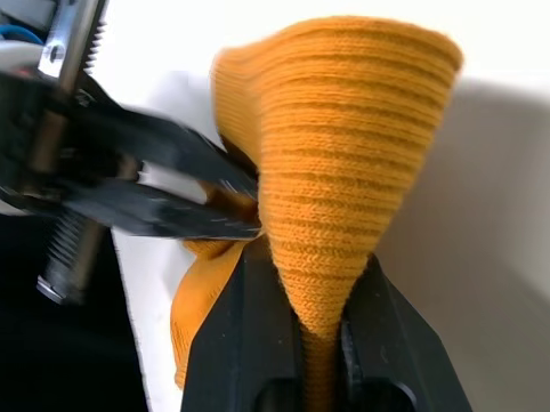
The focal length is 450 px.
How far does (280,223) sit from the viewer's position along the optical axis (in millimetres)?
65

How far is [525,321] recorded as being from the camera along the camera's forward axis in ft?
0.285

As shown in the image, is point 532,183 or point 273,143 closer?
point 273,143

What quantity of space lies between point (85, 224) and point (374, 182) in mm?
147

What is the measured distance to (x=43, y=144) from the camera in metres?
0.151

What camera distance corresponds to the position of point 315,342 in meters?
0.064

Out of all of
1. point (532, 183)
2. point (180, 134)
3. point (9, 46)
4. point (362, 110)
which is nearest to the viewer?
point (362, 110)

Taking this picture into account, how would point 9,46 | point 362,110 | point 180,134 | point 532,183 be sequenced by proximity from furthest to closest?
point 9,46 > point 180,134 > point 532,183 > point 362,110

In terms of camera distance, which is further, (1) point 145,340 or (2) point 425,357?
(1) point 145,340

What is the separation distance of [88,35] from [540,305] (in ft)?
0.503

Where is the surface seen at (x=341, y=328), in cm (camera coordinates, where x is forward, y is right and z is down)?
(6.4, 0.9, 1.7)

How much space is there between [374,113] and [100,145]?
11.9cm

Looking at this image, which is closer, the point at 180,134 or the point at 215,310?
the point at 215,310

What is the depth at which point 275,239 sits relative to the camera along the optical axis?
6.7cm

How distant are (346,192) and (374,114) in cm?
1.1

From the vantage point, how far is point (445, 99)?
2.53 inches

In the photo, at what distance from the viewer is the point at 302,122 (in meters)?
0.063

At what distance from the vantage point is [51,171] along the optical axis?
15.6cm

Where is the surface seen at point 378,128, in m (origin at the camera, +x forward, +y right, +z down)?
(0.061, 0.014, -0.011)

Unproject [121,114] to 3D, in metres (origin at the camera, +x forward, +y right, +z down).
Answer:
(0.147, -0.052, -0.031)

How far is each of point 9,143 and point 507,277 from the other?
155 millimetres

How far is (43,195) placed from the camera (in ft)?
0.525
